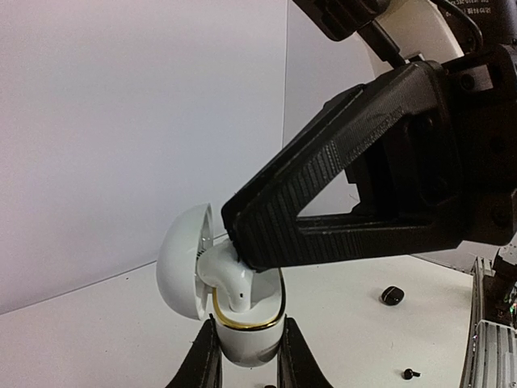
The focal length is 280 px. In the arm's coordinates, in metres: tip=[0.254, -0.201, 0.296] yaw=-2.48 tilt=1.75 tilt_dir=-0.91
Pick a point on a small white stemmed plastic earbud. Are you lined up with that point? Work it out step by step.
Small white stemmed plastic earbud: pixel (230, 284)
Where the gripper would land if it went straight down: (249, 331)
Gap right in the picture ~ -0.006 m
Gap up in the picture ~ -0.014 m (as if seen from straight overhead; perspective puts the point's pixel above the landing spot)
Picture right, in the arm's axes = (cos(yaw), sin(yaw)) = (cos(-2.48), sin(-2.48)) = (-0.789, -0.614)
Picture up, in the arm's axes = (-sin(yaw), cos(yaw)) = (0.614, -0.789)
Move = gap right * picture right + gap up * picture up = -0.006 * (-0.789, -0.614) + (-0.014) * (0.614, -0.789) = (-0.004, 0.015) m
Target = tip + move = (0.254, -0.201) + (-0.004, 0.015) = (0.250, -0.186) m
Distance to move = sqrt((-0.004)**2 + 0.015**2) = 0.016 m
Lined up (within 0.02 m)? 0.016 < 0.02, so yes
